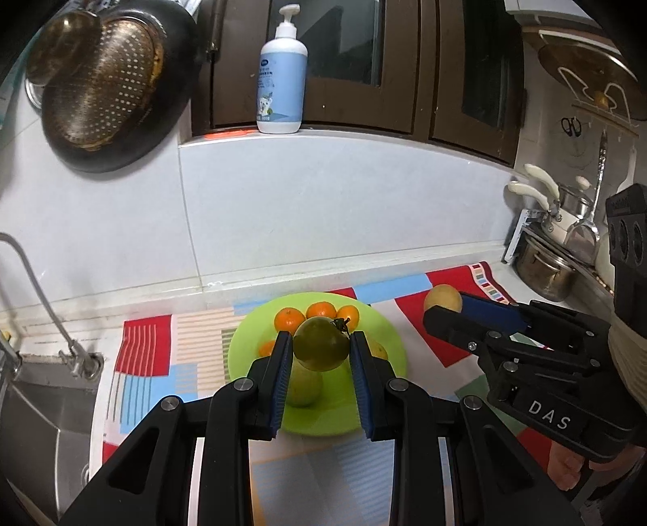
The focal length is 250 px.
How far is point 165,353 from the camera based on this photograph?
28.4 cm

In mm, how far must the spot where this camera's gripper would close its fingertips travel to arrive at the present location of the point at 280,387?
48

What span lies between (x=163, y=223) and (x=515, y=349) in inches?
14.36

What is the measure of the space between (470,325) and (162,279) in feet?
1.23

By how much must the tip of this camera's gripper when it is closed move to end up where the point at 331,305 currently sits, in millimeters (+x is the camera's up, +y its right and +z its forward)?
(-7, 15, 205)

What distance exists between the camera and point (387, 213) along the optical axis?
38.1cm

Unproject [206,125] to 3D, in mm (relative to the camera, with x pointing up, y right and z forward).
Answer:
(211, -160, 278)

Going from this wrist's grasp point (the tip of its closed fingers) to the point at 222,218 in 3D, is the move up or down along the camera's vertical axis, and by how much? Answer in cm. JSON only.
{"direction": "up", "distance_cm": 10.8}

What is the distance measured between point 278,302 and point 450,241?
0.37 meters

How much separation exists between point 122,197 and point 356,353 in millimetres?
326

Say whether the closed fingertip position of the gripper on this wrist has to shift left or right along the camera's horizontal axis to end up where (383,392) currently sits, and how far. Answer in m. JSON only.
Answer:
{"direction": "right", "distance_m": 0.022}

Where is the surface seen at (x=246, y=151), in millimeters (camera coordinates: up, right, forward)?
(148, -89, 264)

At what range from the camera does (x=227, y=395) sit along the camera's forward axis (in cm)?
7.2

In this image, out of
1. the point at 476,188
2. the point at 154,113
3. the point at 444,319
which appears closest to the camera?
the point at 444,319

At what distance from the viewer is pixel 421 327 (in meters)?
0.36

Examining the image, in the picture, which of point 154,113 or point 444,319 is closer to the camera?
point 444,319

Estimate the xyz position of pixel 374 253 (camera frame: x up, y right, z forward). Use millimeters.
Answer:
(36, 93, 420)

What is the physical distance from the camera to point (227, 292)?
0.35m

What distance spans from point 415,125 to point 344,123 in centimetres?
14.3

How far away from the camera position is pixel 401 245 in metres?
0.43

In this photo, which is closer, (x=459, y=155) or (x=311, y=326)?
(x=311, y=326)

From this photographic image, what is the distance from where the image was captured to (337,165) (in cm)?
31.0

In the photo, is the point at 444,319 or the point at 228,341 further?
the point at 228,341

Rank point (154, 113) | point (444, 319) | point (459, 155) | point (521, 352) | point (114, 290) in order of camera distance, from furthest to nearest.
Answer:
point (459, 155) → point (114, 290) → point (154, 113) → point (444, 319) → point (521, 352)

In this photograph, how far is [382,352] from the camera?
26.1cm

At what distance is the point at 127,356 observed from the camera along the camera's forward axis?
25.6cm

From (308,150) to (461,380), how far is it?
1.198 ft
